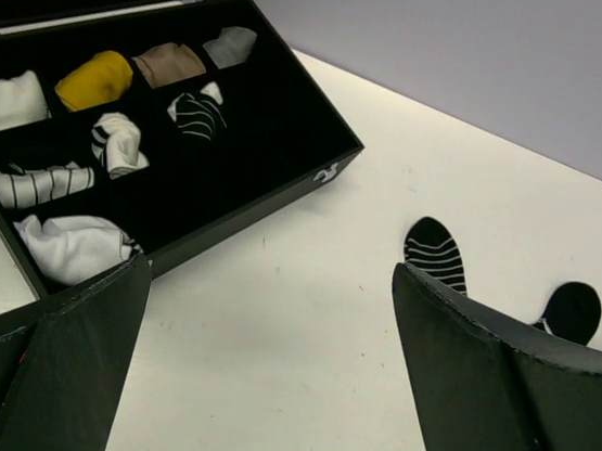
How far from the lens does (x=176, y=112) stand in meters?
0.44

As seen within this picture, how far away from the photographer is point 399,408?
45.6cm

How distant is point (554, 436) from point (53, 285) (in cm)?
35.6

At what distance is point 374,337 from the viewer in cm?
47.8

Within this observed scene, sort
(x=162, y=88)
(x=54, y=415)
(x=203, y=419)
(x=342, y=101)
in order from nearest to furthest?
1. (x=54, y=415)
2. (x=203, y=419)
3. (x=162, y=88)
4. (x=342, y=101)

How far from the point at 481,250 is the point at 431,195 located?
4.11 inches

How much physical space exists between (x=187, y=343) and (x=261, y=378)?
0.262ft

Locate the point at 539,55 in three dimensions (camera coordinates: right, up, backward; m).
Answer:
(0.334, 0.238, -0.597)

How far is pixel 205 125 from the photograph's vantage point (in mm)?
437

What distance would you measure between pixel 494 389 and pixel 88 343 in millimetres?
92

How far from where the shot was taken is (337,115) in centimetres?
48.4

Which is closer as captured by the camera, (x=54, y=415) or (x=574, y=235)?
(x=54, y=415)

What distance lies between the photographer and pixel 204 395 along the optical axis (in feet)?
1.25

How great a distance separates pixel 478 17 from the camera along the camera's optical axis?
0.55 m

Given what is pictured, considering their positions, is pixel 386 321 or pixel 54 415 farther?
pixel 386 321

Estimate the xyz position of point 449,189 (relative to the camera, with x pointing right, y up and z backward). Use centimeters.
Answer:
(22.0, 5.4, -63.5)

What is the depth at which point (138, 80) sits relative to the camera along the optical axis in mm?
426

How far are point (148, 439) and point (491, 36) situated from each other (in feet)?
2.05

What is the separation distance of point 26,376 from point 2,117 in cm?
37.2

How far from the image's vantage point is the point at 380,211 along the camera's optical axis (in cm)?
55.9

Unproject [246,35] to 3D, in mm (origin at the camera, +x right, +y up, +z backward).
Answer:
(-66, 233, -513)

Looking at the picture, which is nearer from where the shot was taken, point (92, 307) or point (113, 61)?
point (92, 307)

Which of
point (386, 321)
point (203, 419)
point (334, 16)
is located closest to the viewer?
point (203, 419)
